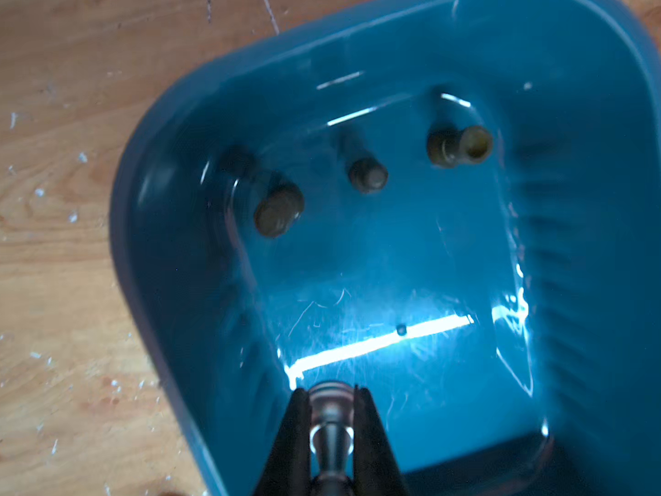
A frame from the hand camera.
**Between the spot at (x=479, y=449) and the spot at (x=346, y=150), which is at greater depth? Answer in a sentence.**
Comparing how far the spot at (x=479, y=449) and the spot at (x=346, y=150) are from the camera, the farther is the spot at (x=479, y=449).

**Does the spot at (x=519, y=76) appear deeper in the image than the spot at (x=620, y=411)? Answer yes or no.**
No.

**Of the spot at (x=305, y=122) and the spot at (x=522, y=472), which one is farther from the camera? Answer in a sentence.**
For the spot at (x=522, y=472) versus the spot at (x=305, y=122), the deeper object is the spot at (x=522, y=472).

